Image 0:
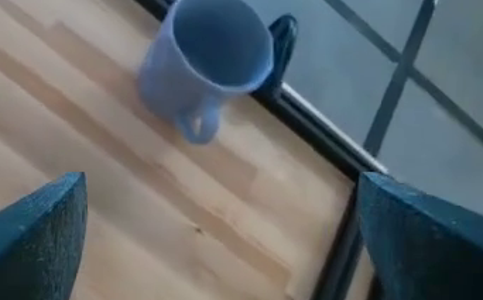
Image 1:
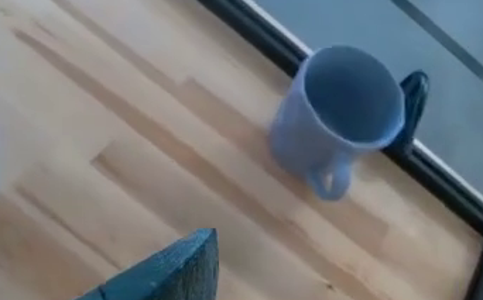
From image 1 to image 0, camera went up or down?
down
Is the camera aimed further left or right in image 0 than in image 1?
right
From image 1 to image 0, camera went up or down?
down
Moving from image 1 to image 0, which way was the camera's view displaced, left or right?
right
